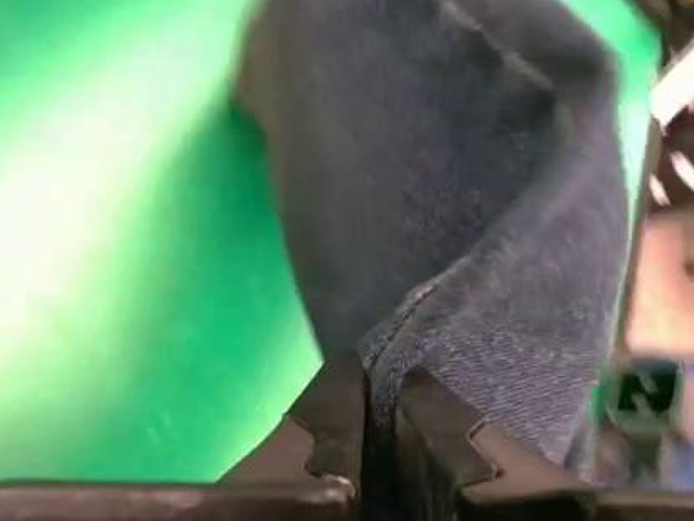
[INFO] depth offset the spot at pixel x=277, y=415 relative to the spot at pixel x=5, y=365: 5.2 cm
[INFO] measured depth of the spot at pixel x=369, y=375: 9.1 cm
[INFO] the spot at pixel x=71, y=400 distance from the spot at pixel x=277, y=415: 9.1 cm
